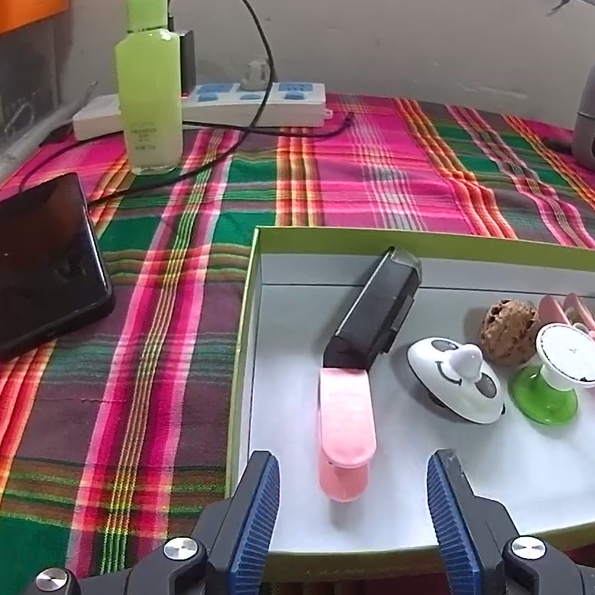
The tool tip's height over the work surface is 30 mm.
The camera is 150 mm above the work surface.
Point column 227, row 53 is 35 mm above the work surface.
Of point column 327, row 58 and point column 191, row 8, point column 327, row 58 is lower.
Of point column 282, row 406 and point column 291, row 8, point column 291, row 8 is higher.
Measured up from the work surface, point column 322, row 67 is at 15 mm.
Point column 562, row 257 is 30 mm above the work surface.
